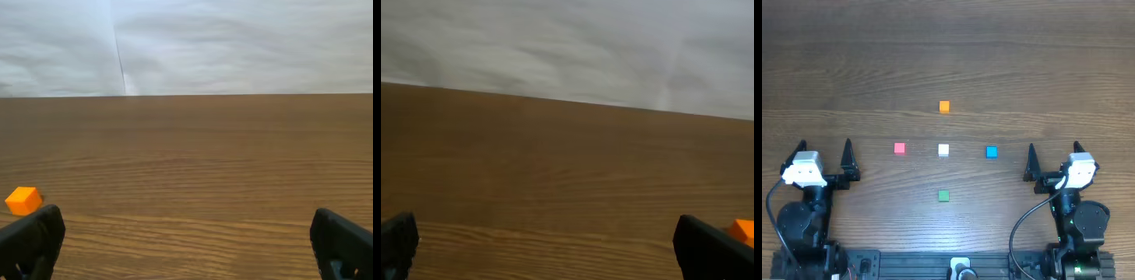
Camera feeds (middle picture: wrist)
Is the orange cube seen at (749, 232) left or right of the gripper, and by how much (meters)? Just the number. Use signs: + is left.
-0.225
How much reach is still needed along the approach axis to get level with the orange cube seen at (749, 232) (meters)? Just the number.
0.162
